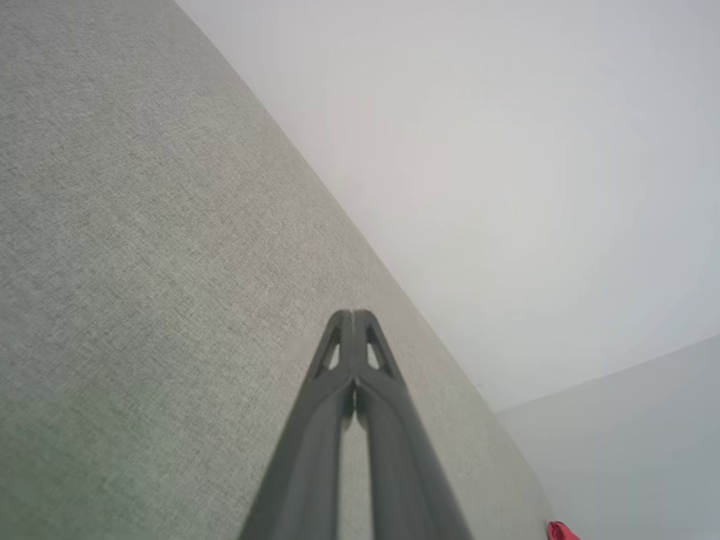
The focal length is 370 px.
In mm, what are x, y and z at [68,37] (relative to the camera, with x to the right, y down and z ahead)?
(-196, -157, 242)

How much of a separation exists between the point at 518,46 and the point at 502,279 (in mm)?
377

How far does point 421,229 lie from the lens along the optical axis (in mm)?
670

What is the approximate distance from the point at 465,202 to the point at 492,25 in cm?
25.3

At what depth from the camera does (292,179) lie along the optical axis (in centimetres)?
39.8

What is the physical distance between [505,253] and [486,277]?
59 mm

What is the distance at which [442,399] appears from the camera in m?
0.411

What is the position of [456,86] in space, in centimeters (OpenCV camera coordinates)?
(14.3, -27.3, 55.3)

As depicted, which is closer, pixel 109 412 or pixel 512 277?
pixel 109 412

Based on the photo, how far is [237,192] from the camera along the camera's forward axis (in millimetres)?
296

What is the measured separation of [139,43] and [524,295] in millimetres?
679

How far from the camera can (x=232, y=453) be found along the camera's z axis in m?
0.184

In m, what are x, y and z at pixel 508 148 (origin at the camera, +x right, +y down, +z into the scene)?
(0.233, -0.191, 0.581)

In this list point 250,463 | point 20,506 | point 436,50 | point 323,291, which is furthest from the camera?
point 436,50

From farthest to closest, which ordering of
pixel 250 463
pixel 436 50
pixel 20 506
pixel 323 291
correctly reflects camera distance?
pixel 436 50
pixel 323 291
pixel 250 463
pixel 20 506

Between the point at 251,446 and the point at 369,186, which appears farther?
the point at 369,186

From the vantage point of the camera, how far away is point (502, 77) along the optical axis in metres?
0.532

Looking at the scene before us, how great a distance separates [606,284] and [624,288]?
3.3 centimetres

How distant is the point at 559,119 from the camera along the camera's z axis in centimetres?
54.2

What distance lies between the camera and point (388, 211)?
26.04 inches

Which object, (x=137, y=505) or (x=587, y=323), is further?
(x=587, y=323)

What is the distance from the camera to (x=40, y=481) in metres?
0.123

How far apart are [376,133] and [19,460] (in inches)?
22.89
